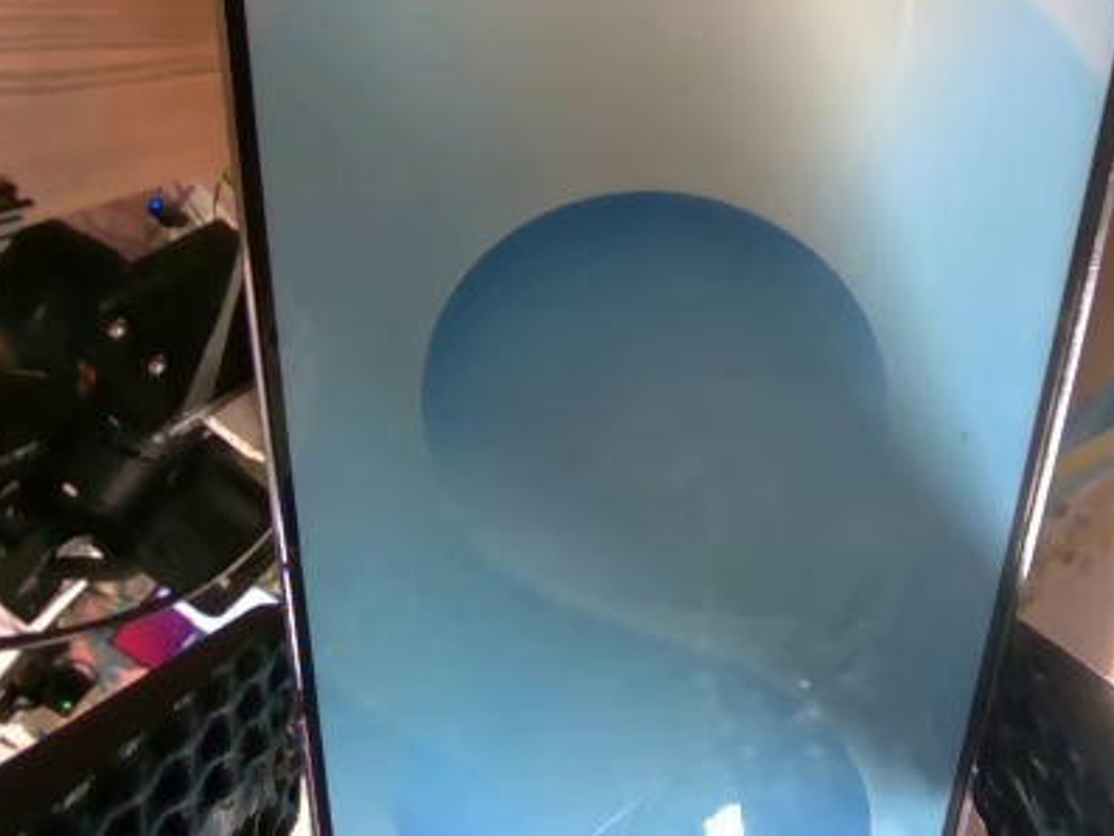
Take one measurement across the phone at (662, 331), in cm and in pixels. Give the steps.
True size ≈ 6.9 cm
Endpoints: (256, 331), (1078, 331)
Size in the image = 1078 - 256 = 822 px
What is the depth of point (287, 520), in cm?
8.5
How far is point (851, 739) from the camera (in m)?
0.09
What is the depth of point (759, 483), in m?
0.08
